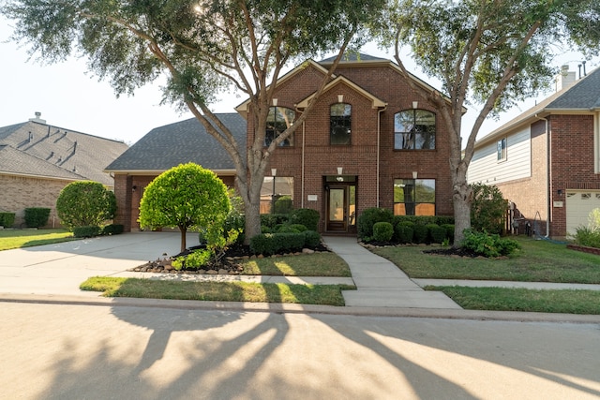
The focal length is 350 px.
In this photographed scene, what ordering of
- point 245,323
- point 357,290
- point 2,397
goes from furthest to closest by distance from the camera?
point 357,290 → point 245,323 → point 2,397

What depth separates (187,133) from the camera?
21938 mm

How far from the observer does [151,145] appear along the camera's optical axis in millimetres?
20812

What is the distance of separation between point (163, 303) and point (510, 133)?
18.8m

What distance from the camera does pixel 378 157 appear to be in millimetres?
15789

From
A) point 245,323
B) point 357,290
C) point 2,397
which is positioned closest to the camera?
point 2,397

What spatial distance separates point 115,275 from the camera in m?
7.64

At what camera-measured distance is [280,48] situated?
11.8 m

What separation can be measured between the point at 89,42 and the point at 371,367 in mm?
12025

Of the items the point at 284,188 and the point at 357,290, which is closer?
the point at 357,290

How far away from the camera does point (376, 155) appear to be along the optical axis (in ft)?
51.4

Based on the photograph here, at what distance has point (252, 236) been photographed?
10.3 meters

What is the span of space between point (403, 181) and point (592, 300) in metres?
10.8

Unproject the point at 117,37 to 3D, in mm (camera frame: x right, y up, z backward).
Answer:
(-5897, 5275, -11453)

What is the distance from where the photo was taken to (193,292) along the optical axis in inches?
245

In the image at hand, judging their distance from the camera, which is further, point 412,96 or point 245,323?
point 412,96

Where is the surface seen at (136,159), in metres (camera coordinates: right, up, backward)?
(-8.93, 2.20, -19.33)

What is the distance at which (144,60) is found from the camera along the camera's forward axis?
12023 mm

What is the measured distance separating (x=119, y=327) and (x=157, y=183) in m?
5.19

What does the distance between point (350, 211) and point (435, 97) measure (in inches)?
275

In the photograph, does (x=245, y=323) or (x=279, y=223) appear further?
(x=279, y=223)

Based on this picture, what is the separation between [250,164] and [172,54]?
4.69 metres

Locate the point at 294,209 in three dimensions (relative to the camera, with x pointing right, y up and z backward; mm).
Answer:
(-221, -402, -15180)
